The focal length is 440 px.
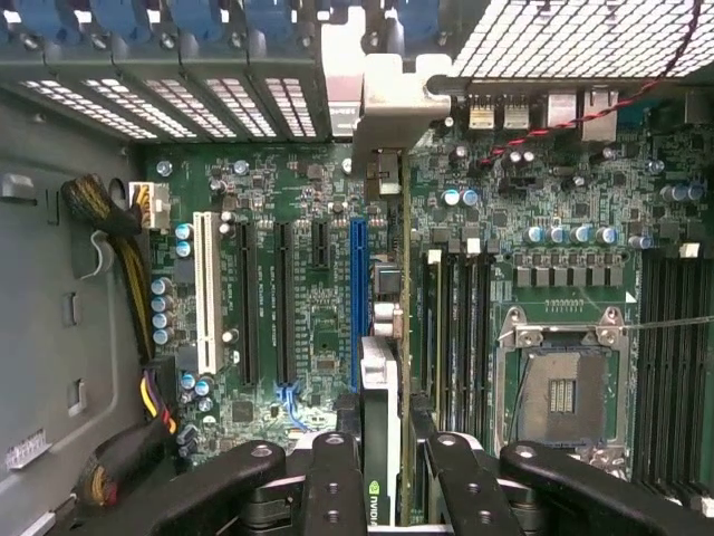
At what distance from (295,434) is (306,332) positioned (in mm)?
59

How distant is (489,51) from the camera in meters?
0.176

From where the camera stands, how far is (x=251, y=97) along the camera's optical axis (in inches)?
6.54

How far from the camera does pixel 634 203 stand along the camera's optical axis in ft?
0.803

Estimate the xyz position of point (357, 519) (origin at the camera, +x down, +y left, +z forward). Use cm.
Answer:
(4.2, 0.0, 7.4)

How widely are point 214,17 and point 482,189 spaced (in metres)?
0.166

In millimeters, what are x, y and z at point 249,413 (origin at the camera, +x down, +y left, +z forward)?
(80, 61, 249)

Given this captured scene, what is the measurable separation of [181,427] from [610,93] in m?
0.288

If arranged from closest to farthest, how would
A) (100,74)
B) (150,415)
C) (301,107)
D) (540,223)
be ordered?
(100,74)
(301,107)
(150,415)
(540,223)

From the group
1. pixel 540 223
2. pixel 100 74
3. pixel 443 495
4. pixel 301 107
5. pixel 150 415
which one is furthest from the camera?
pixel 540 223

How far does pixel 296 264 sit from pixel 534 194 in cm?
13.8

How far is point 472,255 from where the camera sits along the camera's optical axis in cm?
22.9

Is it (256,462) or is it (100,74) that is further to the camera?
(100,74)

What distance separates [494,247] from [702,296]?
0.418 ft

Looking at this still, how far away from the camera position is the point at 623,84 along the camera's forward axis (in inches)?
8.12

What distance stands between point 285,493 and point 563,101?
0.212 meters

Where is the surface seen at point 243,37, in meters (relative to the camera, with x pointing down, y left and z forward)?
(-0.070, 0.033, 0.130)

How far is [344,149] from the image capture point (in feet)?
0.794

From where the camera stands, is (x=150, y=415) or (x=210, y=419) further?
(x=210, y=419)

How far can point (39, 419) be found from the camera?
0.168 meters

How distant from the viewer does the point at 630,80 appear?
204 mm

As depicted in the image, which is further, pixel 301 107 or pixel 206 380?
pixel 206 380

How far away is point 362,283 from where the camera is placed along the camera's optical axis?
0.785 feet
